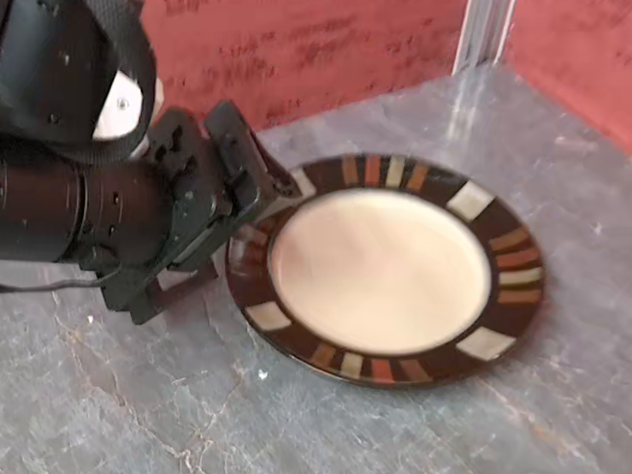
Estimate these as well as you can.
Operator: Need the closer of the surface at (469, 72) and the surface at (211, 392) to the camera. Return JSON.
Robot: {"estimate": "surface at (211, 392)"}
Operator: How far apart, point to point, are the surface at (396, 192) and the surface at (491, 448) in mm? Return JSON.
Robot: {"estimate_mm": 212}
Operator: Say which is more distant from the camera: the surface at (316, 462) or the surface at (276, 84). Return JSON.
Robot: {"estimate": "surface at (276, 84)"}
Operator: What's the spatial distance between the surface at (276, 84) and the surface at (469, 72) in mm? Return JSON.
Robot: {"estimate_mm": 210}
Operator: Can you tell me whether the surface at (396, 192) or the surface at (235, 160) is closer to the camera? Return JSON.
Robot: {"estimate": "surface at (235, 160)"}
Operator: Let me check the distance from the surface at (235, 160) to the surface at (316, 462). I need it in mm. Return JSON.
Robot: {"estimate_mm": 171}
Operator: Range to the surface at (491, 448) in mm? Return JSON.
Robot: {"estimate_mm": 350}
